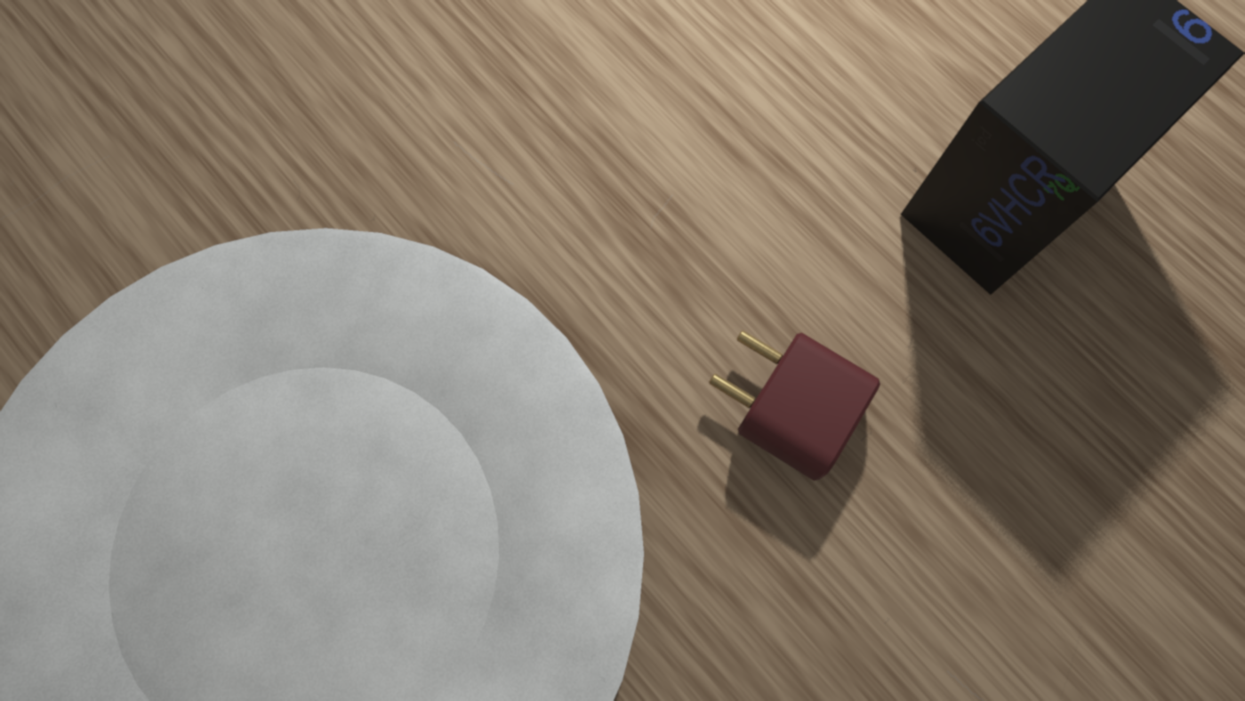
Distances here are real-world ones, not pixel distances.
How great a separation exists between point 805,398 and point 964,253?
8.8 centimetres

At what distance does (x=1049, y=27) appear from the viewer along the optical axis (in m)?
0.38

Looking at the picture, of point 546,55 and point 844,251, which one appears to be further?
point 546,55

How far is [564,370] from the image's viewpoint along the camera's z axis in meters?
0.33

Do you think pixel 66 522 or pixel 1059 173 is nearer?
pixel 1059 173

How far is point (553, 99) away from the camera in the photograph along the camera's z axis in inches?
14.65

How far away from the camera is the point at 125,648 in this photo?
30.9 cm

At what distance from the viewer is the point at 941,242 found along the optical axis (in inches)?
13.77

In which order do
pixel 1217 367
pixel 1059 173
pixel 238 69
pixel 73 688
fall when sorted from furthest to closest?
pixel 238 69, pixel 1217 367, pixel 73 688, pixel 1059 173

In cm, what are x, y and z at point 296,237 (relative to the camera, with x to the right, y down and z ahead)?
(-11.8, -4.1, 33.8)

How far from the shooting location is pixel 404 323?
0.34 meters

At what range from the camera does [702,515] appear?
0.33 meters

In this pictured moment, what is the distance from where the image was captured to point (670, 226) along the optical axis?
14.06 inches

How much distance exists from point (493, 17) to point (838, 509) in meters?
0.24

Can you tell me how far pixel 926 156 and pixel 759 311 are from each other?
0.09m

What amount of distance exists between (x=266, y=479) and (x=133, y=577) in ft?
0.17

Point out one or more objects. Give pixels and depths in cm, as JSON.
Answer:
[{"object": "box", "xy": [1064, 131], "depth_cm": 27.7}]

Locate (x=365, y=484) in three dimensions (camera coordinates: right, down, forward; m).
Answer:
(-0.090, 0.047, 0.325)
